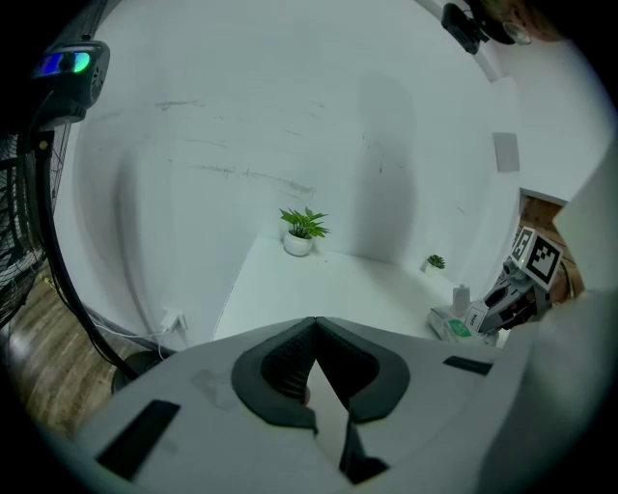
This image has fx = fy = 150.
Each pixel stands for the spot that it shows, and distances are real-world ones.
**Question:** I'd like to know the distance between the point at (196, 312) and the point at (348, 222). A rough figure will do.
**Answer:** 21 inches

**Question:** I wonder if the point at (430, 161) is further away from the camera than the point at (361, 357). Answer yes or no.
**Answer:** yes

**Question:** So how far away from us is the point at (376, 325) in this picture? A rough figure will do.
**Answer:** 7 inches

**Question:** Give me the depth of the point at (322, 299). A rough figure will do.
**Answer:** 8 inches

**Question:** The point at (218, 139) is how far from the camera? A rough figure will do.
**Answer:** 9 inches

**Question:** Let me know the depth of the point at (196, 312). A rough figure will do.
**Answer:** 15 inches

